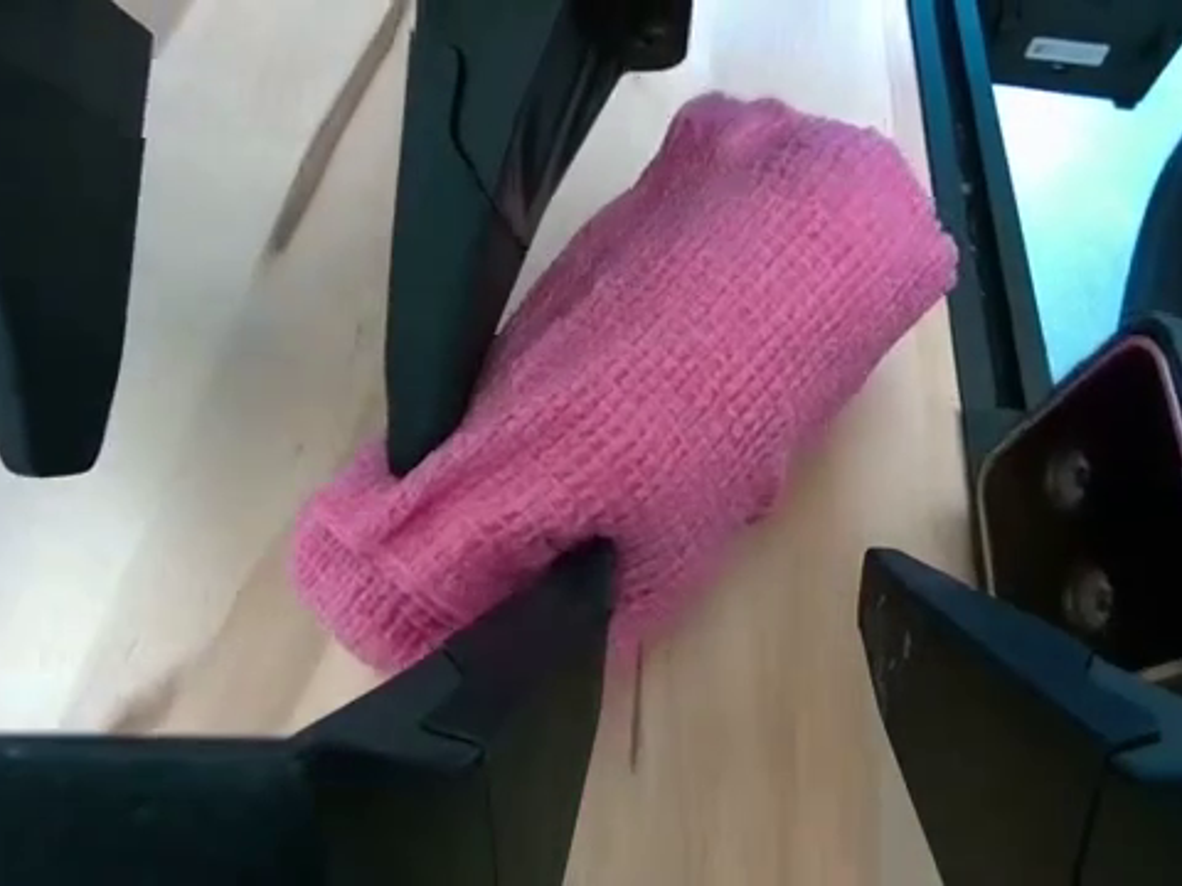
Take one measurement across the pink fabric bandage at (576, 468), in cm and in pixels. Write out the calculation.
Physical size ≈ 10.4 cm
Edge pixels: (387, 668), (887, 142)
Size in the image = √((887 - 387)² + (668 - 142)²) = 726 px
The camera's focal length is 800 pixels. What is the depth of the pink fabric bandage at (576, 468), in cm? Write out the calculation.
Distance = focal length × physical size / size in the image = 800 × 10.4 / 726 = 11.5 cm
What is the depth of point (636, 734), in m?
0.121
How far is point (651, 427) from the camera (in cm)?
10.0
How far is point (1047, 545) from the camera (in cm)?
11.6
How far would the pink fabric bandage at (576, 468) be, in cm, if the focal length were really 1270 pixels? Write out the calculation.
Distance = focal length × physical size / size in the image = 1270 × 10.4 / 726 = 18.2 cm
